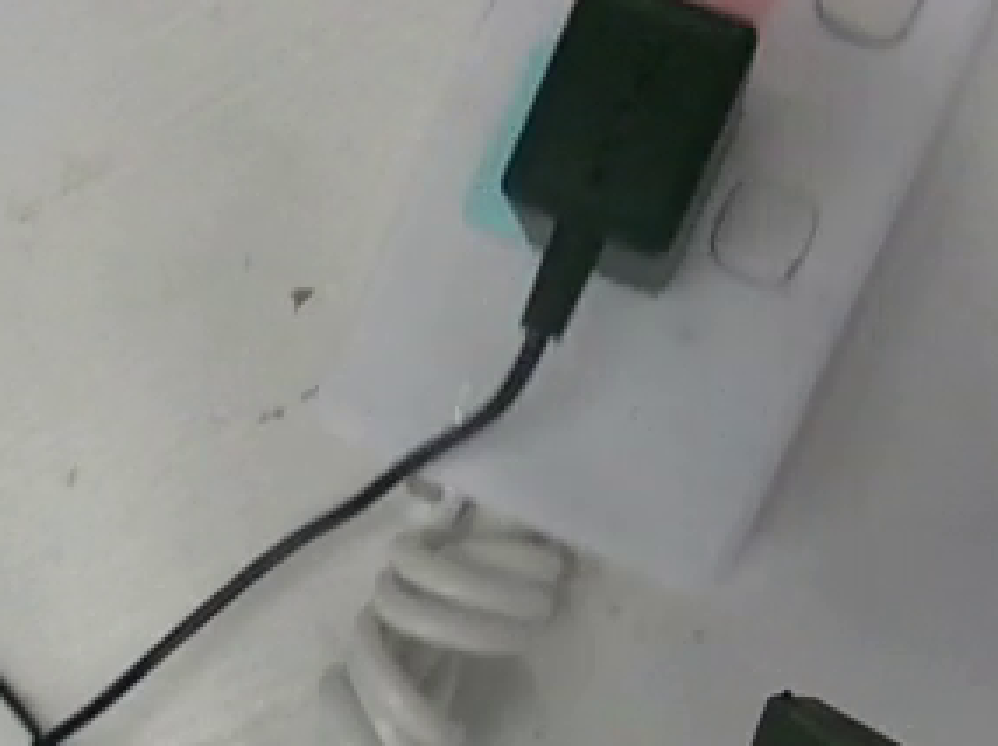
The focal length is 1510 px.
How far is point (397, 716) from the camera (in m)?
0.270
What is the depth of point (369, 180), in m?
0.294
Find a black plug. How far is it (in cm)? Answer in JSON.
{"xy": [611, 173], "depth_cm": 20.6}
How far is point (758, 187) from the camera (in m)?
0.251
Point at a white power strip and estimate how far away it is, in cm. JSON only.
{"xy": [628, 460], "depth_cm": 25.8}
